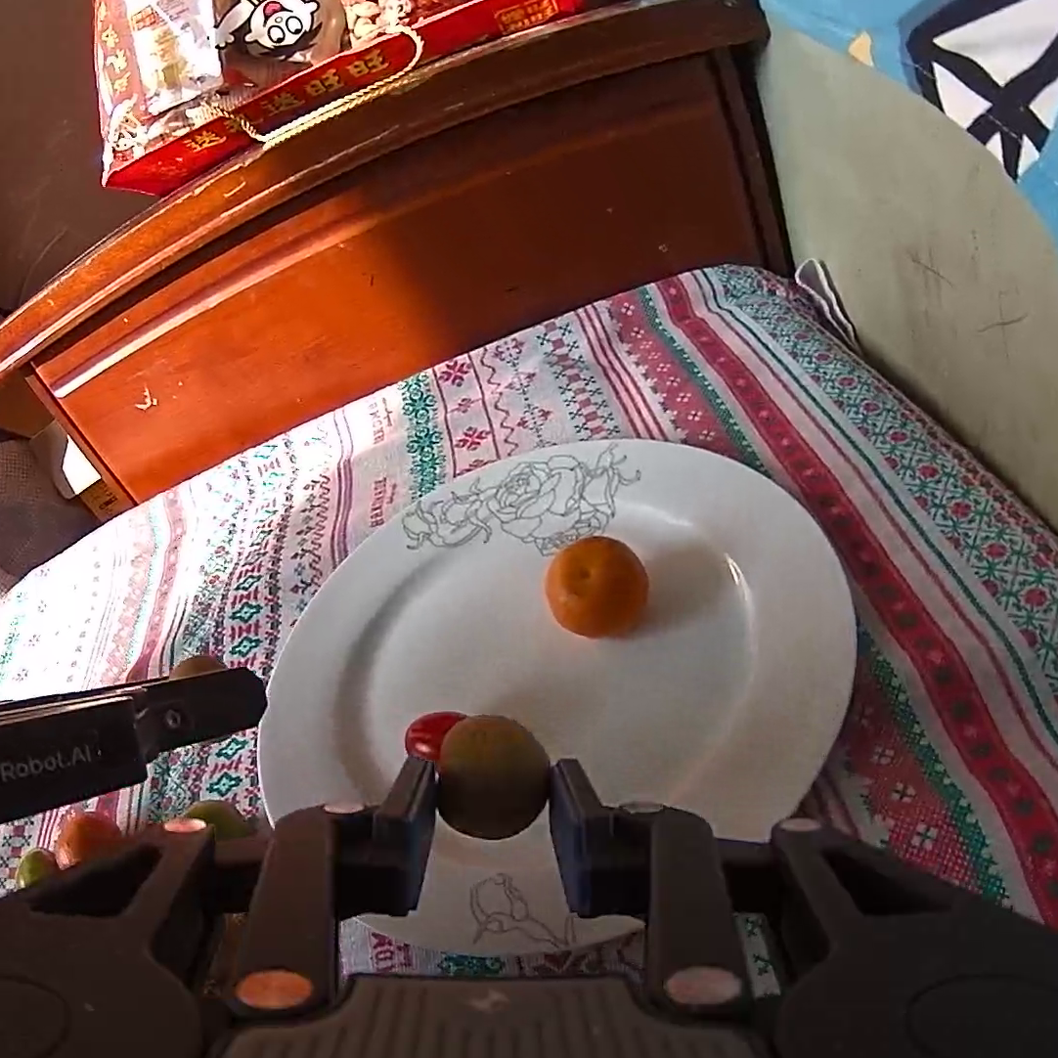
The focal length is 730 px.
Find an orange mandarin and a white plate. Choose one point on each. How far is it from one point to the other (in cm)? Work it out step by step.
Orange mandarin: at (595, 587), depth ≈ 22.2 cm
White plate: at (743, 671), depth ≈ 20.5 cm
Offset across the image ≈ 4.9 cm
Depth offset = 22.2 - 20.5 = 1.7 cm
Total distance = √(offset across the image² + depth offset²) = √(4.9² + 1.7²) = 5.2 cm
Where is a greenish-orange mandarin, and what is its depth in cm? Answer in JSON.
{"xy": [495, 774], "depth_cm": 13.5}
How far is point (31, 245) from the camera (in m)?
0.66
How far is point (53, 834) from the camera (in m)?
0.28
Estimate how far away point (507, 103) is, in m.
0.28
